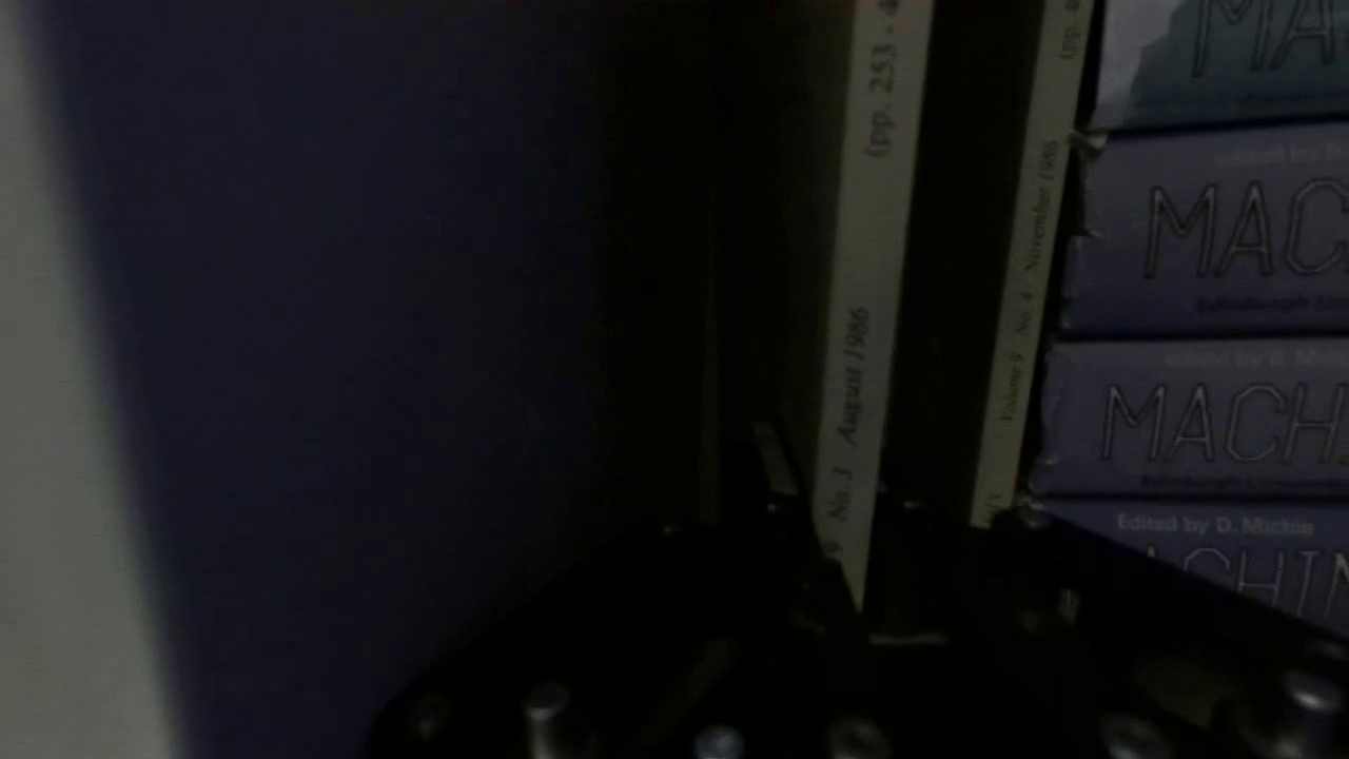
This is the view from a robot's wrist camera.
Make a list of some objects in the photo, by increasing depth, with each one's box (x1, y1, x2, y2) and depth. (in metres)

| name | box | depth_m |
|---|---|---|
| teal book | [1092, 0, 1349, 130] | 0.143 |
| purple book | [1060, 122, 1349, 337] | 0.148 |
| purple book | [1031, 338, 1349, 497] | 0.162 |
| purple book | [1036, 500, 1349, 635] | 0.168 |

